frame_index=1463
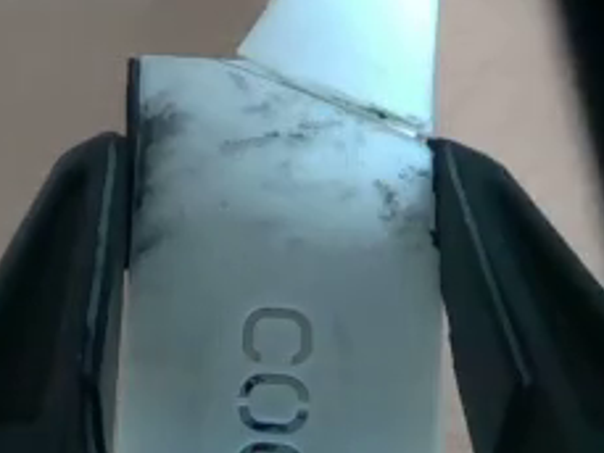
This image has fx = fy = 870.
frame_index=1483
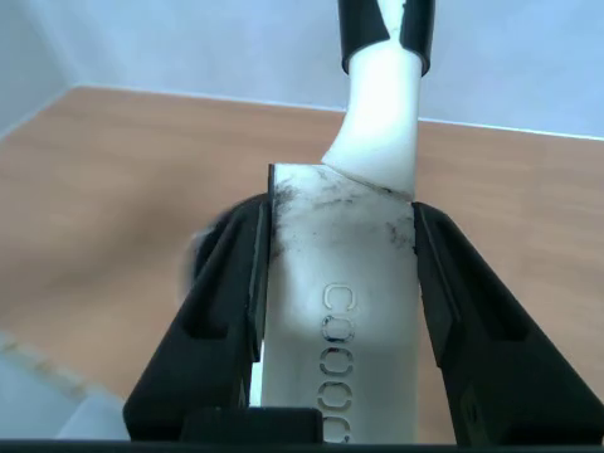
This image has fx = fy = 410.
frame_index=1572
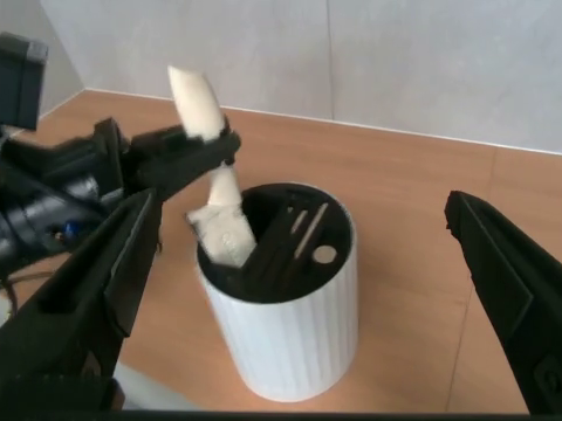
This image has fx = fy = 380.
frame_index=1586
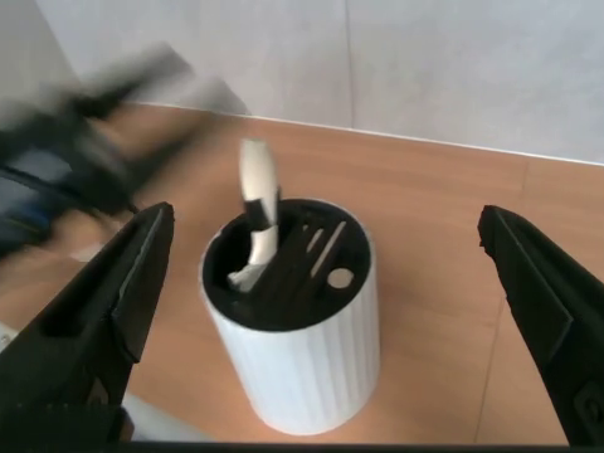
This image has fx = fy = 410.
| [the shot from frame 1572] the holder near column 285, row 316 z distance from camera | 29.9 centimetres |
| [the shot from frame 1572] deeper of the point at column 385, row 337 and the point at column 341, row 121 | The point at column 341, row 121 |
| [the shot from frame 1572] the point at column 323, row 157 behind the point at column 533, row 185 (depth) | 13.6 centimetres |
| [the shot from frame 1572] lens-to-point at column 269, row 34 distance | 72.5 centimetres |
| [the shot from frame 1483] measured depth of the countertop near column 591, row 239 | 49.1 centimetres |
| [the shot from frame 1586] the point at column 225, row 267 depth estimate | 35.3 centimetres |
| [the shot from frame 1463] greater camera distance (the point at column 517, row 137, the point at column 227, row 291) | The point at column 517, row 137 |
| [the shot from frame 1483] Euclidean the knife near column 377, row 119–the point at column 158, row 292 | 51.1 centimetres |
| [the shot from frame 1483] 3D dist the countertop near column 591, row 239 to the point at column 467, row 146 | 22.8 centimetres |
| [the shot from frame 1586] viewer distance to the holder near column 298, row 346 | 29.7 centimetres |
